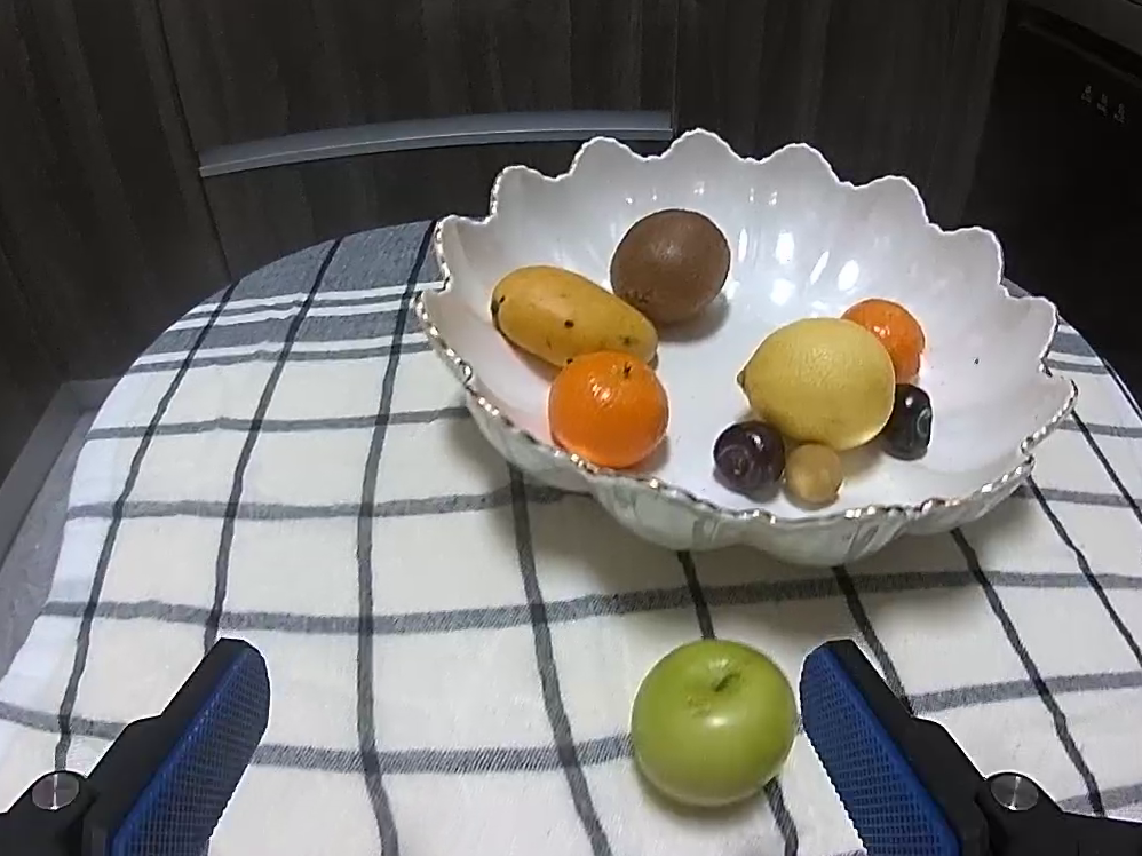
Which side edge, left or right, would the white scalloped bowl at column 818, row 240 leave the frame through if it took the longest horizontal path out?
left
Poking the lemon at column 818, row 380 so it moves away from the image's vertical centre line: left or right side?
left
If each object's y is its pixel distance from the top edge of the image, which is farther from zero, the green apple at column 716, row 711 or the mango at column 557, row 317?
the green apple
